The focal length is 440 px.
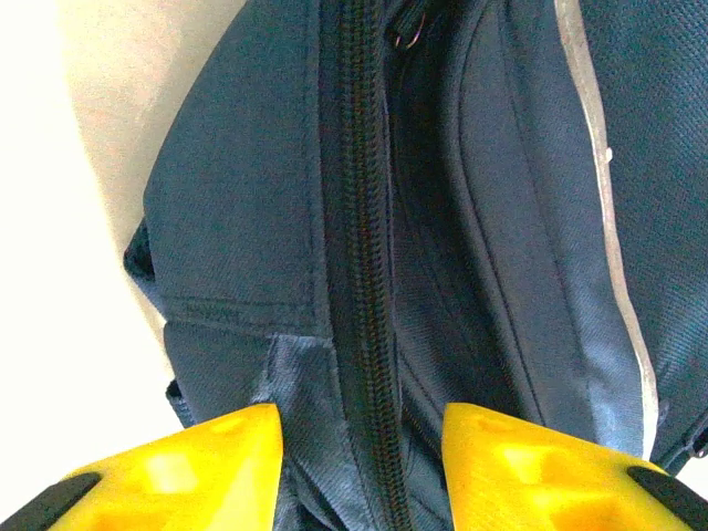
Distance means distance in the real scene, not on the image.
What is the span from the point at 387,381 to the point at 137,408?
0.389 ft

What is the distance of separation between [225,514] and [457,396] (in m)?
0.10

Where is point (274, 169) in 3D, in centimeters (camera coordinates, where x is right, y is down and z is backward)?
(-1.5, -1.7, -7.9)

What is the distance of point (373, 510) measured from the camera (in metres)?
0.09

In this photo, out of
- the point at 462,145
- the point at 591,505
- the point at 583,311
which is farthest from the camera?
the point at 583,311

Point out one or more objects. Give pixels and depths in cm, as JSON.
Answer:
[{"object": "dark zip", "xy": [360, 221], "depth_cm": 7.0}]

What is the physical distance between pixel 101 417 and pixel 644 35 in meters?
0.22

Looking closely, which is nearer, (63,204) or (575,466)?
(575,466)

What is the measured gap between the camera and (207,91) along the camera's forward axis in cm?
9.2

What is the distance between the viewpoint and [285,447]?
88 millimetres

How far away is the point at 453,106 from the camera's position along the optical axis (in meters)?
0.12

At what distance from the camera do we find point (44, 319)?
13.1 cm

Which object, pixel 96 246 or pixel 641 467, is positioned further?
pixel 96 246

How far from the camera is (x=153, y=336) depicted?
14.9 centimetres

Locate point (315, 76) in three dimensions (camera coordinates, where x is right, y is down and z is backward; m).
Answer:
(-0.006, -0.030, -0.069)

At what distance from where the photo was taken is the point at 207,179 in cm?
9.2

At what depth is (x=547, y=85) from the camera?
13.2 cm

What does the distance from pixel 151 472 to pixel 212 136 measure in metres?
0.06
